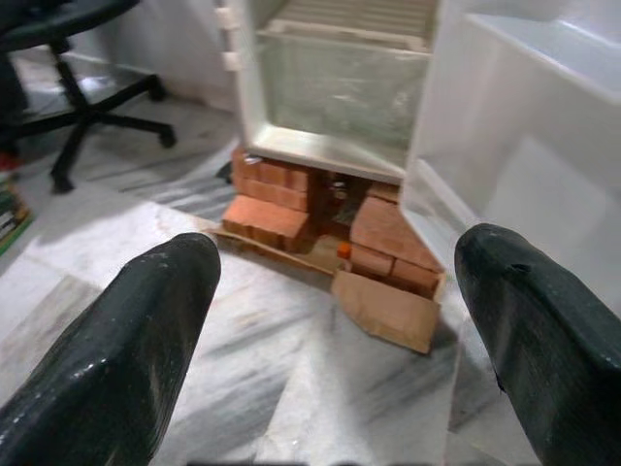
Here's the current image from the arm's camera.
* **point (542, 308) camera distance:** 6.5 centimeters.
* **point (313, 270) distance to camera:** 93.5 centimeters.
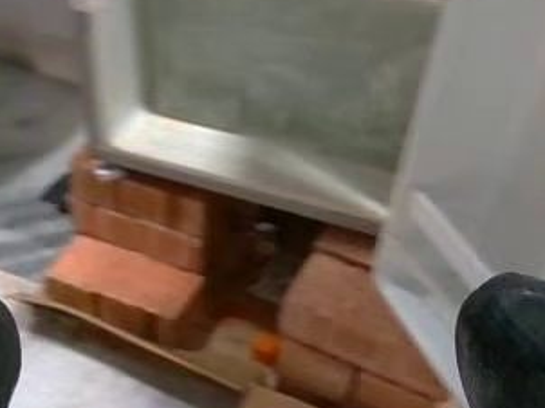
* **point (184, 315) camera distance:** 95.9 centimeters.
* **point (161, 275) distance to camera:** 98.7 centimeters.
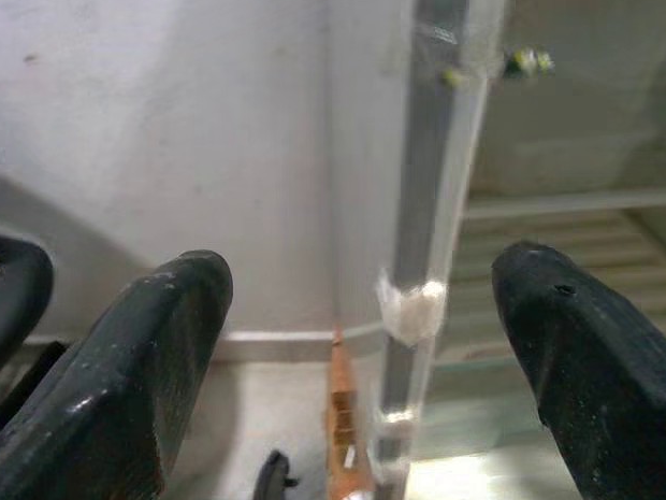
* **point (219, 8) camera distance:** 54.0 centimeters.
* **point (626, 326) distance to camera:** 6.4 centimeters.
